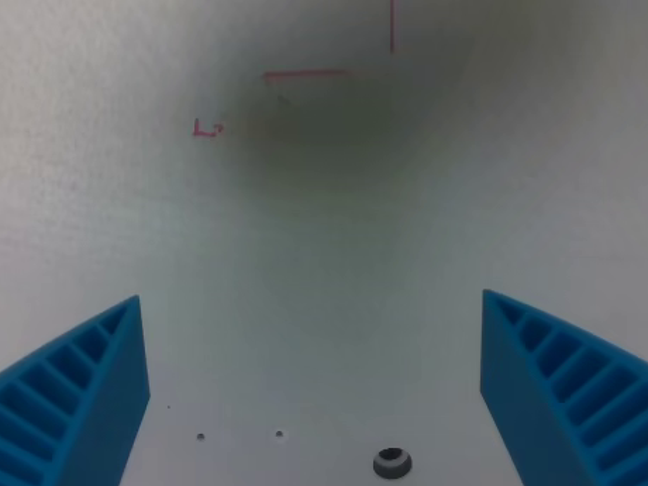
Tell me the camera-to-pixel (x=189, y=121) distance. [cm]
33.2
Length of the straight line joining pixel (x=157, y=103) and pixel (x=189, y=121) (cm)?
1.4
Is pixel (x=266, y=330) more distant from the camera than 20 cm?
Yes.
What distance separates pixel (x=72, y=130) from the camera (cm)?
33.2
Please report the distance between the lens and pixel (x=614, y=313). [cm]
37.2
